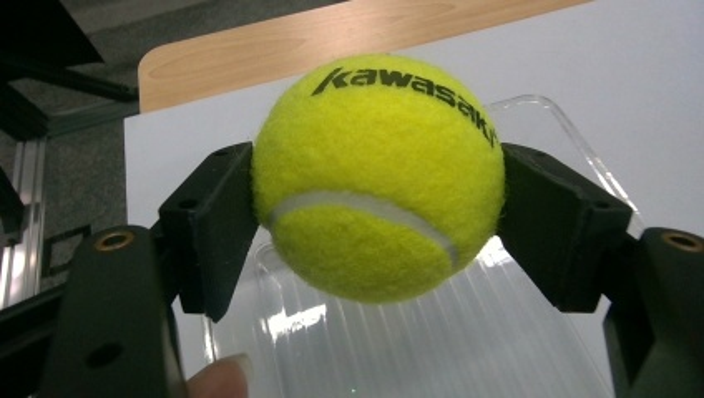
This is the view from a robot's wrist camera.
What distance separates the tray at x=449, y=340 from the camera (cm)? 18.2
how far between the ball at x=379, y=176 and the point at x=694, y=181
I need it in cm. 24.5
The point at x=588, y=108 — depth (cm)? 24.8
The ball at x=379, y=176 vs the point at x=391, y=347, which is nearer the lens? ball at x=379, y=176
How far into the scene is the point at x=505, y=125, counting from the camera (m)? 0.243
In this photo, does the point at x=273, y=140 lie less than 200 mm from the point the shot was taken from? yes
